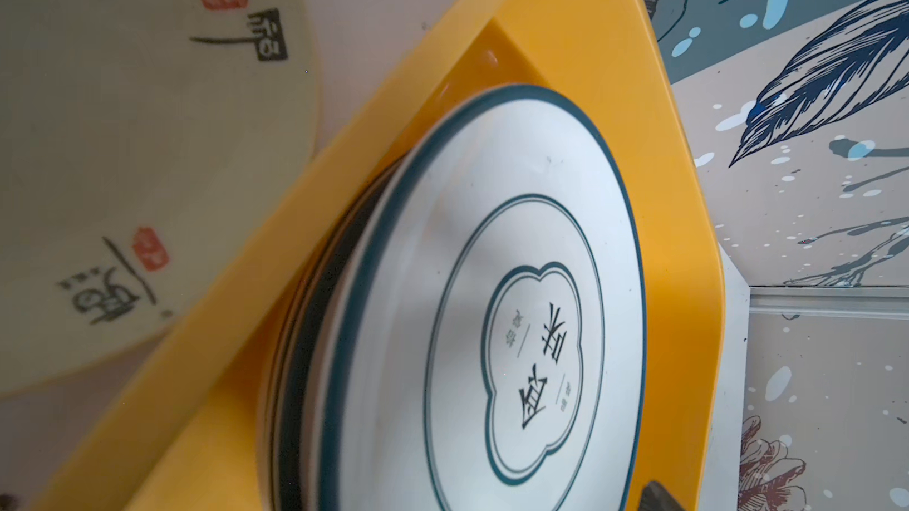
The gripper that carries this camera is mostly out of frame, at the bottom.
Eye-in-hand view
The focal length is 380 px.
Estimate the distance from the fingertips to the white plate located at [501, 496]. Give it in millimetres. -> I estimate 29 mm.
